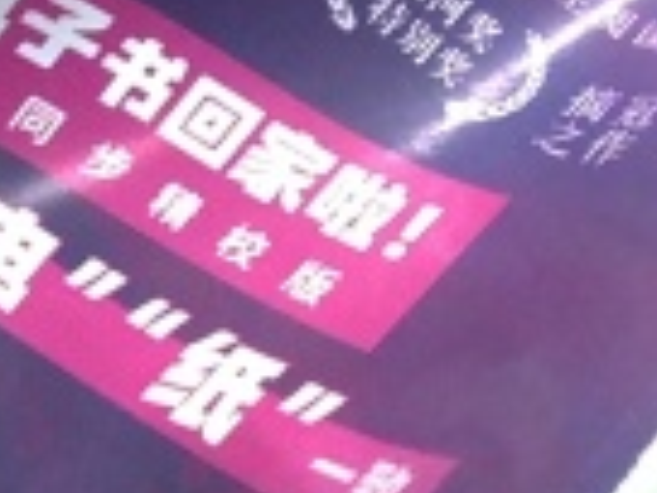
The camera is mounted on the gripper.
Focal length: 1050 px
Q: Which object has the greater depth, the spot at x=287, y=437 or the spot at x=475, y=36? Reply in plain English.
A: The spot at x=475, y=36 is further.
Q: I want to know how far the spot at x=219, y=350 is from the camera. [millimeters] Reply in plain English.
A: Roughly 108 mm from the viewpoint.
Q: Give an estimate of the distance between the spot at x=219, y=350 and the spot at x=50, y=152. [millimeters] Reply in plain English.
A: About 35 mm, straight-line.
Q: Is the spot at x=50, y=152 at less than 300 mm from the camera?
A: yes
Q: distance camera the spot at x=248, y=41
[millimeters] Reply in plain English.
A: Roughly 122 mm.
Q: Please report the distance between the lens and the spot at x=166, y=142. [millimeters] Reply in plain English.
A: Approximately 121 mm.
